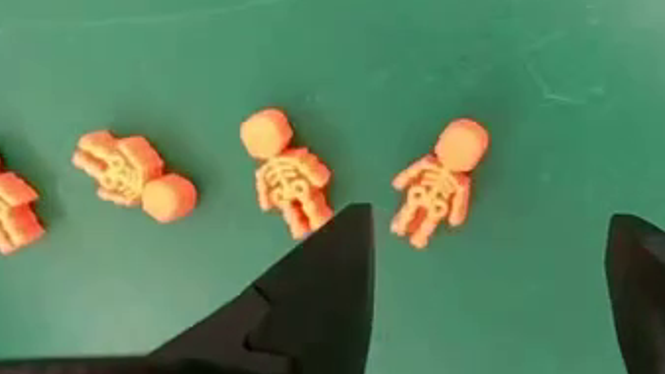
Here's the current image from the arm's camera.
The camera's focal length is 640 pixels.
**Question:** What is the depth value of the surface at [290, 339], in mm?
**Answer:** About 67 mm

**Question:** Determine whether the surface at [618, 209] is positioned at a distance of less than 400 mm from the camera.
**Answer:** Yes

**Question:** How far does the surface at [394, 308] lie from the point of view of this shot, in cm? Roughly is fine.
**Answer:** About 19 cm

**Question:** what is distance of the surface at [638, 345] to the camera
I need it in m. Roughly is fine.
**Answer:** About 0.09 m

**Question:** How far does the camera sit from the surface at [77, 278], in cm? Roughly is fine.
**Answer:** About 22 cm

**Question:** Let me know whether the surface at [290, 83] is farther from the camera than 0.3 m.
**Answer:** No

